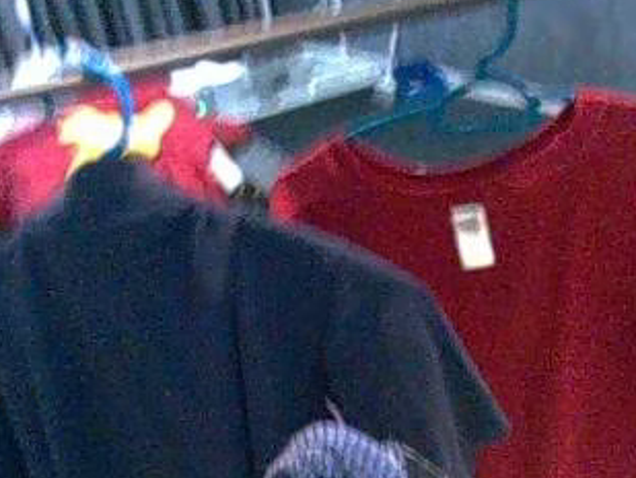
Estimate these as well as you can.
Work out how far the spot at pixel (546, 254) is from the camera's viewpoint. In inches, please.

25.1 in

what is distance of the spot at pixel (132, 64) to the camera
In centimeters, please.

50.8 cm

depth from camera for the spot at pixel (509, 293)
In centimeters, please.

64.5 cm

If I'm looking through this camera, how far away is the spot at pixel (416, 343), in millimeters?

478 mm

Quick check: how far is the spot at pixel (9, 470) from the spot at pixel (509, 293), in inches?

15.5 in

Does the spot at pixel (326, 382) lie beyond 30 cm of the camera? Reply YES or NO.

YES

